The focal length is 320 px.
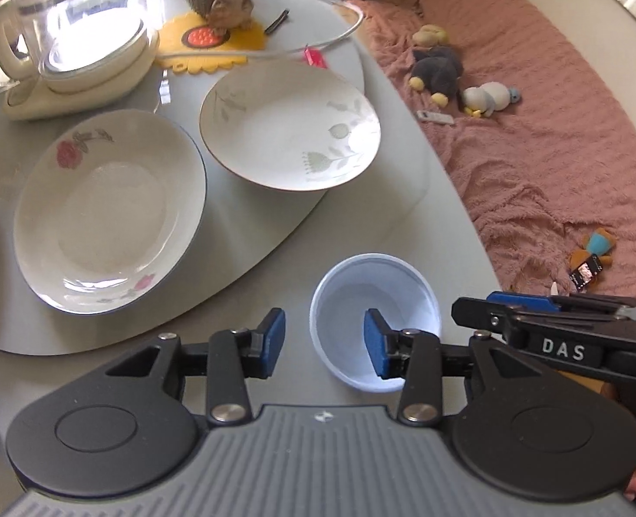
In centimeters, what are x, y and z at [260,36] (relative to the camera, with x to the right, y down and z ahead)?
(-8.5, -32.3, 40.3)

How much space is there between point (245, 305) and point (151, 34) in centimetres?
35.6

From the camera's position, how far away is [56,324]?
22.7 cm

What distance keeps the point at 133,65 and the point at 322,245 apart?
1.012 ft

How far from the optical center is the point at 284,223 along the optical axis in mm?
311

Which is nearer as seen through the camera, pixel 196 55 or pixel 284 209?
pixel 284 209

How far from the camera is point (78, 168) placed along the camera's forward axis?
267 mm

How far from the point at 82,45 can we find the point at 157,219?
0.254 metres

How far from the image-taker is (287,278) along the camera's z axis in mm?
310

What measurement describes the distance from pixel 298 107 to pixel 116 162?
209 mm

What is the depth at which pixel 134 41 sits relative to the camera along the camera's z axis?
0.909ft

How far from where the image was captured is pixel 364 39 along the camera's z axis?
1.069 metres

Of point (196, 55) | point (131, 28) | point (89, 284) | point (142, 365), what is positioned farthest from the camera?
point (196, 55)

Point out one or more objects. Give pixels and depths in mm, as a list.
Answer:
- pink-covered sofa (542,164): 1029 mm
- table (435,210): 383 mm
- leaf-patterned plate (288,123): 345 mm
- rose-patterned plate (108,210): 267 mm
- grey turntable (283,210): 315 mm
- white plastic bowl (343,318): 311 mm

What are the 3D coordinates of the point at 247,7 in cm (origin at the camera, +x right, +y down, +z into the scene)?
(-10.0, -34.8, 35.9)

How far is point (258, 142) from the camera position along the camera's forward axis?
329mm

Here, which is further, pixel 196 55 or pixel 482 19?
pixel 482 19

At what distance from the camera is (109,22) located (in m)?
0.270
